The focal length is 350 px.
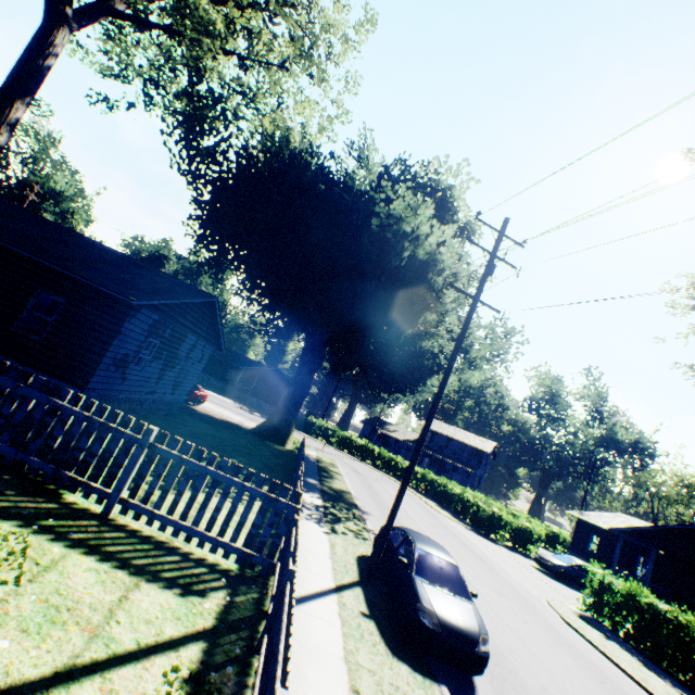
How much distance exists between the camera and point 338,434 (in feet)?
148

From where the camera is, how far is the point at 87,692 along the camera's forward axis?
12.4 feet

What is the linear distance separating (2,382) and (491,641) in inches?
532

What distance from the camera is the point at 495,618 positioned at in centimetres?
1121

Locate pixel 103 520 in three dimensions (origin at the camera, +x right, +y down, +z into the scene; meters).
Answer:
(-4.91, 3.49, 7.00)

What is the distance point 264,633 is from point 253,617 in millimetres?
885

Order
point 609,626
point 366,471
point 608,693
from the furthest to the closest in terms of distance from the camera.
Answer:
point 366,471 → point 609,626 → point 608,693

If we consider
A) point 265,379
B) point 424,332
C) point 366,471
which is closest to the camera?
point 424,332

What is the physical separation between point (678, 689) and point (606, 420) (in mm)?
82936

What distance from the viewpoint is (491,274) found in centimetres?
1093

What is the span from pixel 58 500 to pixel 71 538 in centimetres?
139

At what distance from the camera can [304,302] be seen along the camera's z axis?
21.1 m

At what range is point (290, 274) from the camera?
65.1 ft

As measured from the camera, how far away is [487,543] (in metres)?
23.9

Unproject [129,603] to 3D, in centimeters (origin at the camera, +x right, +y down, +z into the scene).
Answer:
(-328, 386, 524)

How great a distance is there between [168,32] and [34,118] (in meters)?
77.5

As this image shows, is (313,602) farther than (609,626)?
No

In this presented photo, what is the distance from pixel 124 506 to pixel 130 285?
8246 mm

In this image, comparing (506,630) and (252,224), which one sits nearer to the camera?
(506,630)

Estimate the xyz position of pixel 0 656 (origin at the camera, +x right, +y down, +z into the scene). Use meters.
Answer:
(-3.75, 3.34, 3.75)

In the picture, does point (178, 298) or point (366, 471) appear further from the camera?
point (366, 471)

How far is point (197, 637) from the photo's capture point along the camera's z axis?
5160 millimetres

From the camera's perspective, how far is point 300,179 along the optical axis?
61.3 ft
